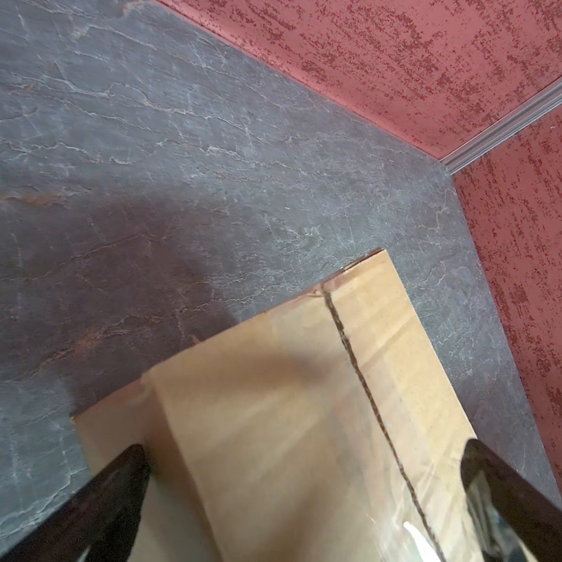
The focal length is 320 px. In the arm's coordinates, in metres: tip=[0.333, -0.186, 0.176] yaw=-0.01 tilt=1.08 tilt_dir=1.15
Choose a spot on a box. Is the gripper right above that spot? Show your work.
Box: pixel (297, 389)
Where the gripper would land: (296, 461)
Gap right in the picture ≈ 0.000 m
Gap up in the picture ≈ 0.019 m
Picture right, in the arm's axes = (cos(yaw), sin(yaw)) = (cos(-0.01), sin(-0.01)) = (1.000, -0.010)
Picture up, in the arm's axes = (-sin(yaw), cos(yaw)) = (0.010, 1.000)
Move = gap right × picture right + gap up × picture up = 0.000 × (1.000, -0.010) + 0.019 × (0.010, 1.000) = (0.000, 0.019) m
Goal = tip + move = (0.333, -0.186) + (0.000, 0.019) = (0.333, -0.167) m
Length of the move = √(0.000² + 0.019²) = 0.019 m
Lined up (within 0.02 m)? 0.019 < 0.02, so yes
